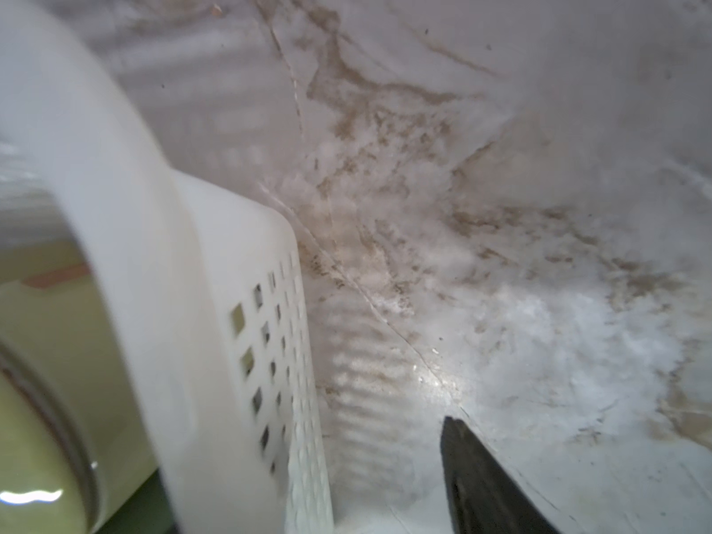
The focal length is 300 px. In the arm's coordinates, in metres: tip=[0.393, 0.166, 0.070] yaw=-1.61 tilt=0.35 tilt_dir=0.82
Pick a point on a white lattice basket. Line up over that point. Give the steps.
White lattice basket: pixel (249, 443)
Where the gripper would land: (395, 351)
Gap right in the picture ≈ -0.014 m
Gap up in the picture ≈ 0.025 m (measured parallel to the ground, though from here the point appears below the landing spot)
Picture right, in the arm's axes = (cos(yaw), sin(yaw)) = (cos(-1.61), sin(-1.61)) = (-0.039, -0.999)
Picture up, in the arm's axes = (-sin(yaw), cos(yaw)) = (0.999, -0.039)
Move = gap right × picture right + gap up × picture up = -0.014 × (-0.039, -0.999) + 0.025 × (0.999, -0.039) = (0.026, 0.013) m
Goal = tip + move = (0.393, 0.166) + (0.026, 0.013) = (0.419, 0.179) m
Length of the move = √(0.026² + 0.013²) = 0.029 m
Lined up to begin with (within 0.02 m)? 0.029 ≥ 0.02, so no
